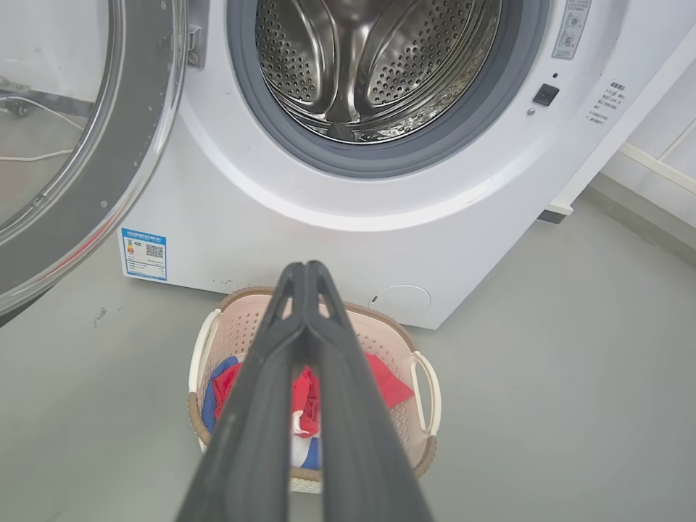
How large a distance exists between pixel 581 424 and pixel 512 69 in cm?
68.2

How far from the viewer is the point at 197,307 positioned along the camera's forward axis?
0.62 m

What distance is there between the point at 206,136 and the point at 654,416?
1052mm

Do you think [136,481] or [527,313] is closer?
[136,481]

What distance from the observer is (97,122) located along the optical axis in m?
0.26

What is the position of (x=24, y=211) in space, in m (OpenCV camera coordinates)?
(-0.247, -0.038, 0.244)

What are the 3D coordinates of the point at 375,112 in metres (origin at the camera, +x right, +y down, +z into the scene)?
(0.062, -0.340, 0.814)

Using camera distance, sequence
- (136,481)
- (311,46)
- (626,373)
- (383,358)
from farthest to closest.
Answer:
(626,373) > (311,46) > (383,358) > (136,481)

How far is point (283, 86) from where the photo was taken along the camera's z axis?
747 millimetres

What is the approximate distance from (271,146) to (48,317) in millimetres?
456

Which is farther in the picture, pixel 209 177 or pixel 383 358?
pixel 383 358

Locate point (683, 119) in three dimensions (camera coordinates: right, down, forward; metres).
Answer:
(1.396, -0.588, 1.539)

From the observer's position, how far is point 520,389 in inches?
29.49

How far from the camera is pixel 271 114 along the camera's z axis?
1.411 feet

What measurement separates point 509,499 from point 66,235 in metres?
0.70

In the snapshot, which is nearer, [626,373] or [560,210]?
[626,373]

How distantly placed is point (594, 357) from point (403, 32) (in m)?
0.85

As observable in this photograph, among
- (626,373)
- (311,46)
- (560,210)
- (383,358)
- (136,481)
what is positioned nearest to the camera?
(136,481)

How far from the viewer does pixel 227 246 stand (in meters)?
0.55

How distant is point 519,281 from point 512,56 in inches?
28.69

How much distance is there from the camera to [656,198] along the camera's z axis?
172.0cm

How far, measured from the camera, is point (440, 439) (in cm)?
61.4

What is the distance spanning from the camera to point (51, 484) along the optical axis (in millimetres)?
390
